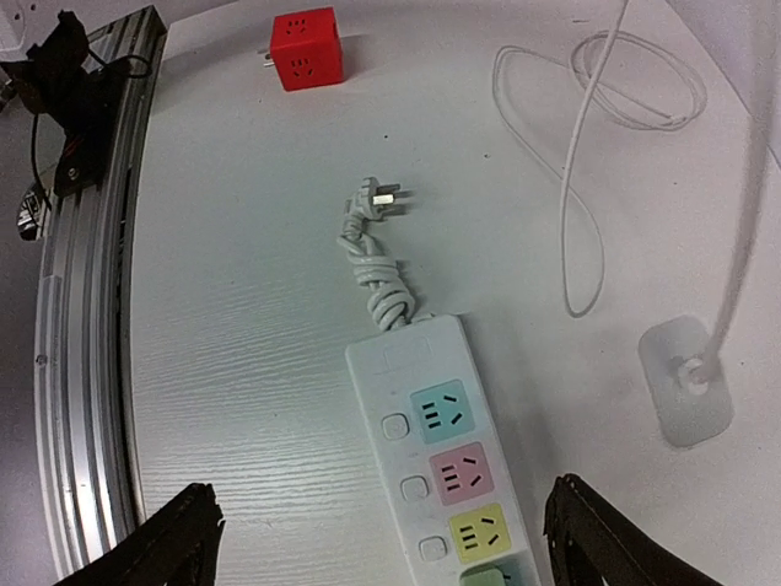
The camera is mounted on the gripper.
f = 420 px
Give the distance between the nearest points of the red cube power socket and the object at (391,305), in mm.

Approx. 134 millimeters

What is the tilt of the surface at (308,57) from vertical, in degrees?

Approx. 4 degrees

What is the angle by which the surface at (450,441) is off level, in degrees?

Approx. 0 degrees

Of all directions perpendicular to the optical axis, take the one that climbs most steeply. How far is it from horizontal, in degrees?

Approx. 18 degrees

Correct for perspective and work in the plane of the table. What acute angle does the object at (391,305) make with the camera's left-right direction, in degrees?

Approx. 83 degrees

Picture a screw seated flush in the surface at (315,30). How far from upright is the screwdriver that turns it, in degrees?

Approx. 5 degrees

